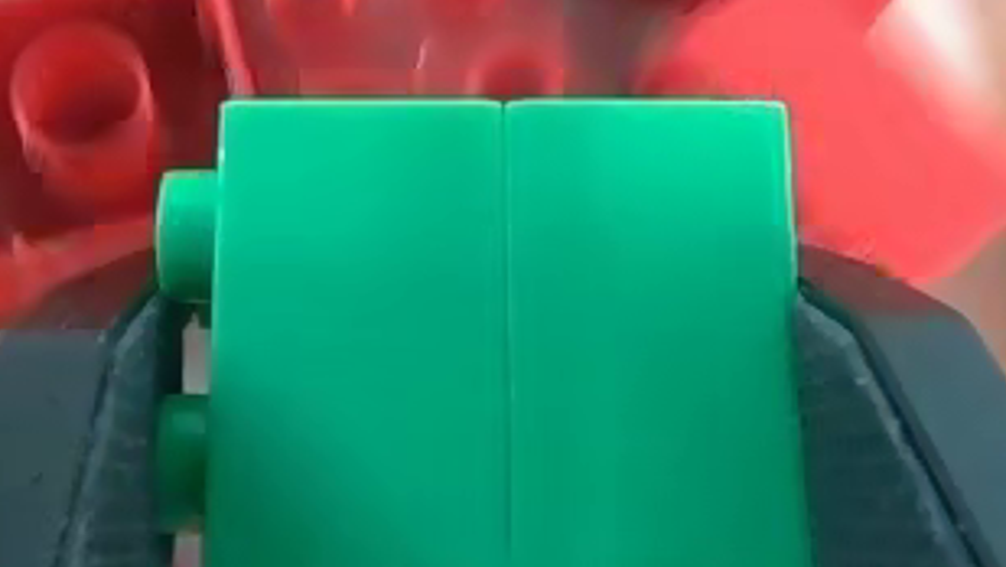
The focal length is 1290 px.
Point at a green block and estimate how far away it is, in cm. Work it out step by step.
Location: (489, 334)
Opposite edges: (211, 348), (501, 343)
Size in the image = sqrt((501 - 211)**2 + (348 - 343)**2) = 290 px
True size ~ 1.9 cm
Depth = focal length * true size / size in the image = 1290 * 1.9 / 290 = 8.5 cm
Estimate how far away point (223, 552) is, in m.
0.083
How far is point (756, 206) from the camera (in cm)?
8.9
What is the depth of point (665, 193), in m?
0.089
